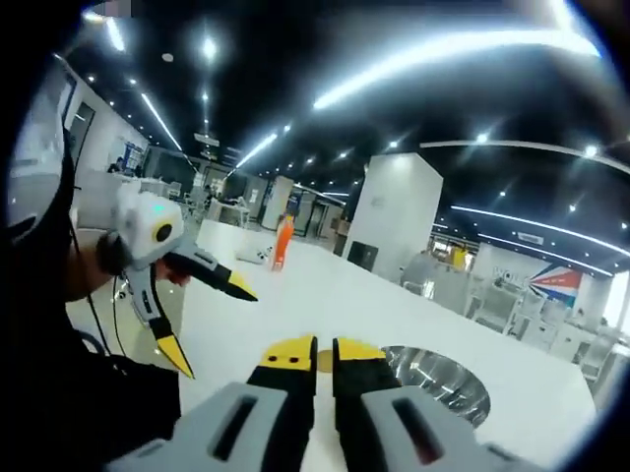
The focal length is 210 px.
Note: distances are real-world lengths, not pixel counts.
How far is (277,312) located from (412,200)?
3.108 m

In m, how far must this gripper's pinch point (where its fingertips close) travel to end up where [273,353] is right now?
0.057

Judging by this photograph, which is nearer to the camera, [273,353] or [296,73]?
[273,353]

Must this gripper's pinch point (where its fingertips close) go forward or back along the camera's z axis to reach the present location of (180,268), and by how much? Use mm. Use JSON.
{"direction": "forward", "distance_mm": 96}

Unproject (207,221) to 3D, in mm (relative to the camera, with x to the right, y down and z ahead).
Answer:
(-899, -115, 1417)

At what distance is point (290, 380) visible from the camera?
6.2 cm

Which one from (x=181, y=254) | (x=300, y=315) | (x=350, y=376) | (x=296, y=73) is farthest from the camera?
(x=296, y=73)

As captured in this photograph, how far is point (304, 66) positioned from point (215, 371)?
3067mm

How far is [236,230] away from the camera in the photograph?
148.9 cm

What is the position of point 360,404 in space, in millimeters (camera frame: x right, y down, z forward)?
(12, 55, 50)

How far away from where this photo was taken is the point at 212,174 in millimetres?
5951

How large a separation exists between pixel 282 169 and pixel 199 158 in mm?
3008

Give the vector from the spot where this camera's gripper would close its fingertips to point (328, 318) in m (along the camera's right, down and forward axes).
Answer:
(0.000, 0.169, 0.414)

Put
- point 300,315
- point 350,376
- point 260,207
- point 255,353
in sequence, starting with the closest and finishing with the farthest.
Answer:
1. point 350,376
2. point 255,353
3. point 300,315
4. point 260,207

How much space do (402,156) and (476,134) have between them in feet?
4.483

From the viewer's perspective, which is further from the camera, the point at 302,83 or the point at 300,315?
the point at 302,83

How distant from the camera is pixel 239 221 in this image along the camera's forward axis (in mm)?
5457

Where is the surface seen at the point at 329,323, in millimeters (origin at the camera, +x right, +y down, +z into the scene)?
(13, 229, 517)

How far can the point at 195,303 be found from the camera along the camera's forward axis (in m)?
0.371

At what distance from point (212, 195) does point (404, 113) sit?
18.254 feet

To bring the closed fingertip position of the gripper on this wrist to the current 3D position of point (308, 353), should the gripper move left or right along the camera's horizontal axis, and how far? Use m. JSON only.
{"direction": "left", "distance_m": 0.018}

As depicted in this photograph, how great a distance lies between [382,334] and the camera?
1.699 feet

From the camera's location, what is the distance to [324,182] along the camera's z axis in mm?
5712

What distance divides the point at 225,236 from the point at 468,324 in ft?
4.646

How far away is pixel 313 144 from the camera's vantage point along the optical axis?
171.06 inches

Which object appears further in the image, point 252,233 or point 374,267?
point 374,267

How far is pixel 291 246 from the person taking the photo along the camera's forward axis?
63.09 inches
